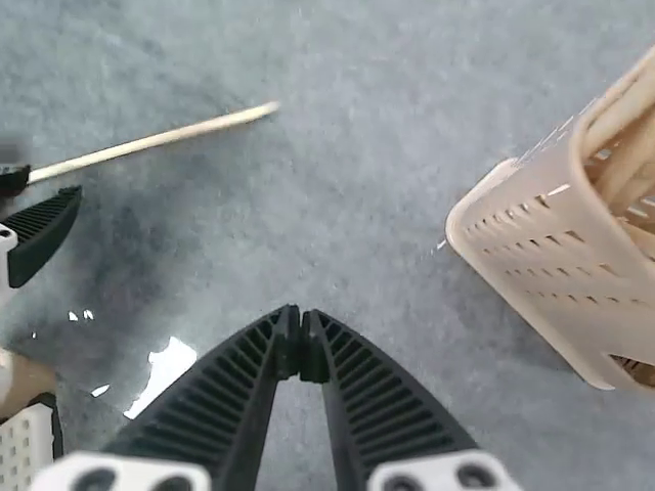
1. Which is nearer in depth, pixel [394, 176] or pixel [57, 217]?
Pixel [57, 217]
2. Tell me how far into the scene pixel [32, 455] sits, measured from the camera.
25.8 cm
3. Estimate the distance between the camera and pixel [238, 273].
28.4 cm
4. What is the distance between the camera and pixel [604, 439]?
27.4 cm
